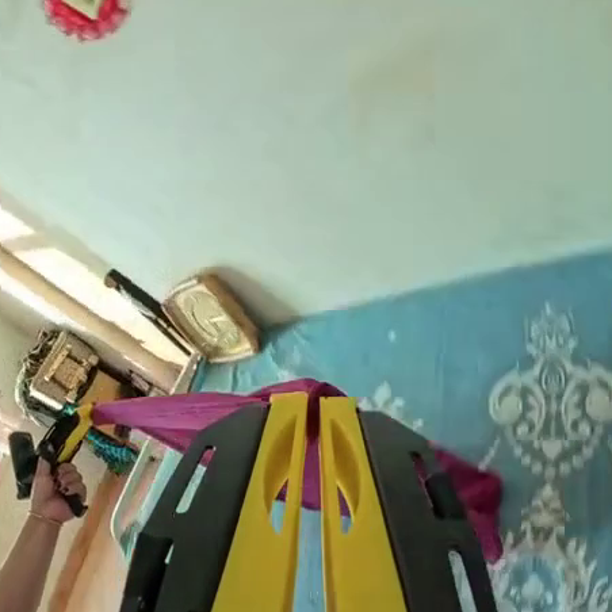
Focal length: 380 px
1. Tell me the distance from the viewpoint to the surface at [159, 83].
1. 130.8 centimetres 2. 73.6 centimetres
2
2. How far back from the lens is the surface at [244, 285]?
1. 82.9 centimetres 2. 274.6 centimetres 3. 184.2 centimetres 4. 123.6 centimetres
4
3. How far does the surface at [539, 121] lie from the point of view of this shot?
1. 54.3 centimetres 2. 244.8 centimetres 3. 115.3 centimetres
1
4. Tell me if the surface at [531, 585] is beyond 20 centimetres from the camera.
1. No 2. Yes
2
